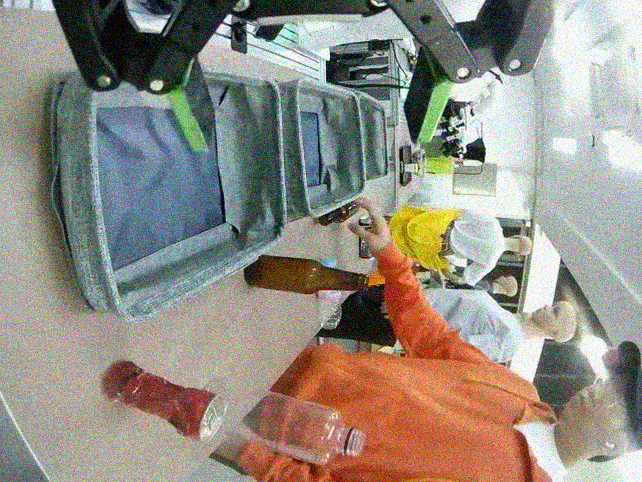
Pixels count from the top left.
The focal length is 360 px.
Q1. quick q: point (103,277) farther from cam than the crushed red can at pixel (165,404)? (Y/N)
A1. N

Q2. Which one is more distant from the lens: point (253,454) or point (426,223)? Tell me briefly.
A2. Point (426,223) is more distant.

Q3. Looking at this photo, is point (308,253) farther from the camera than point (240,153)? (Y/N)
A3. Y

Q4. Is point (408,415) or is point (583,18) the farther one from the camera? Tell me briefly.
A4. Looks like point (583,18).

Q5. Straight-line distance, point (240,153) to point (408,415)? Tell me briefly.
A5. Roughly 56.0 cm.

